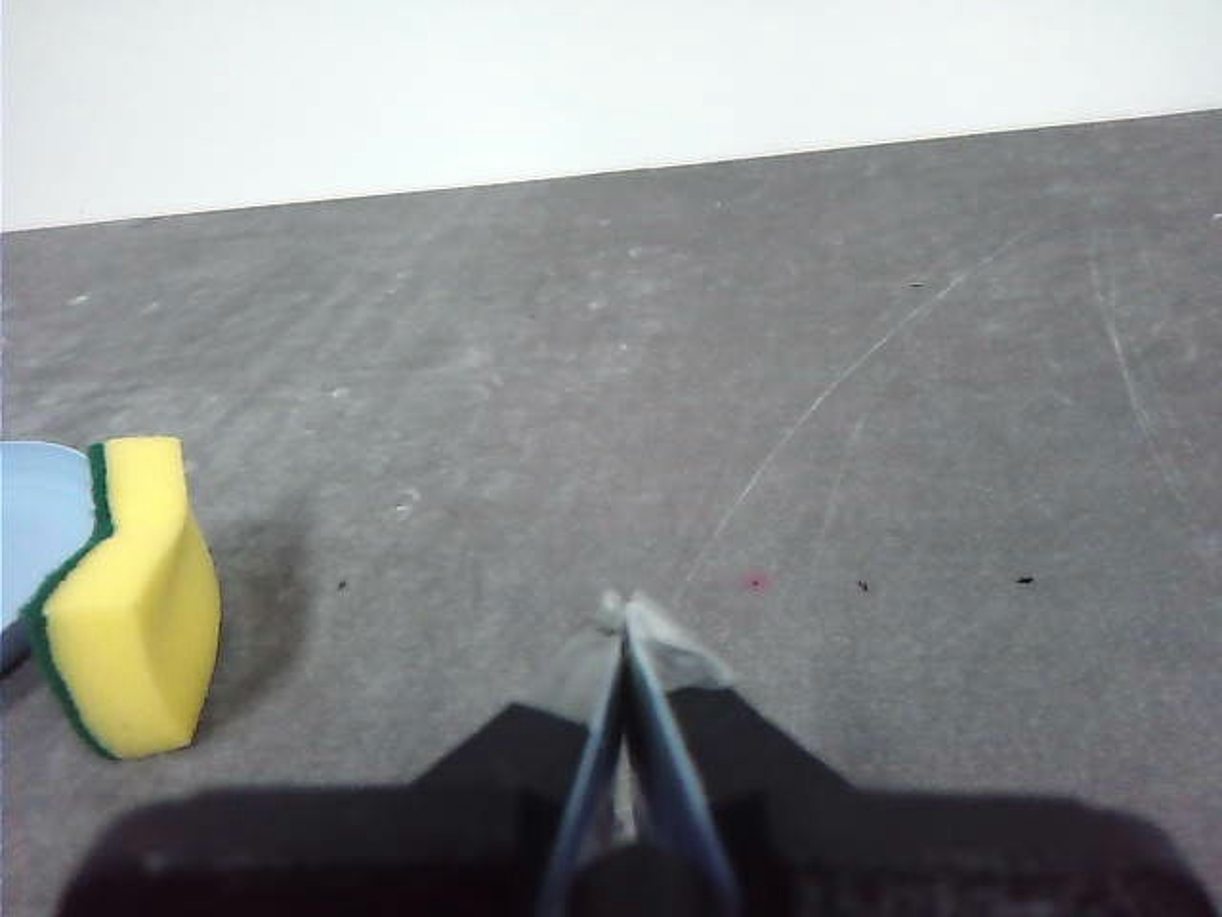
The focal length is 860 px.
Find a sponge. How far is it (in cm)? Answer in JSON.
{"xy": [125, 621], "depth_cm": 24.5}
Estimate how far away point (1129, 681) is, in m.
0.251
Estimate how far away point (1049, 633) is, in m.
0.269
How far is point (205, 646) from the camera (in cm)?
29.4
